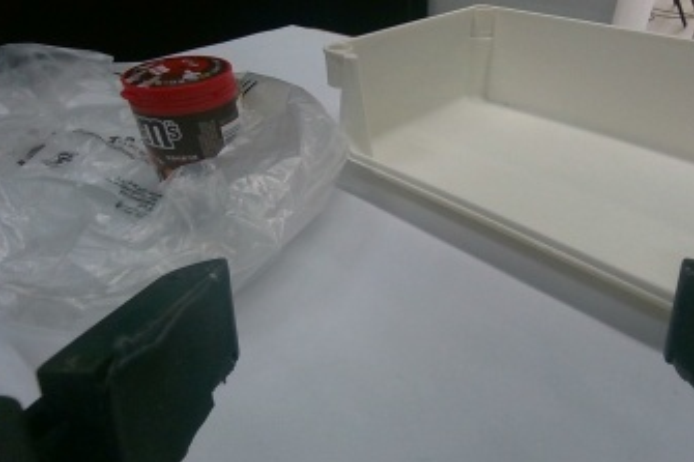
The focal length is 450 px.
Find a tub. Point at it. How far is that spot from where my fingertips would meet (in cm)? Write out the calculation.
Where the fingertips would meet: pixel (446, 274), depth: about 11.2 cm
Tub: pixel (185, 110), depth: about 26.3 cm
Ahead = object depth - fingertip depth = 26.3 - 11.2 = 15.1 cm
Right of the fingertips: about -14.1 cm
Down from the fingertips: about -8.7 cm
Straight-line distance = sqrt(ahead^2 + right^2 + down^2) = sqrt(15.1^2 + (-14.1)^2 + (-8.7)^2) = 22.4 cm
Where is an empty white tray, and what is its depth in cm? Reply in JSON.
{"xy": [595, 164], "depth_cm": 33.8}
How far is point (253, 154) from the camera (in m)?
0.233
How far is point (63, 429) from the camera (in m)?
0.054
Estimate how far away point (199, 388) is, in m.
0.073
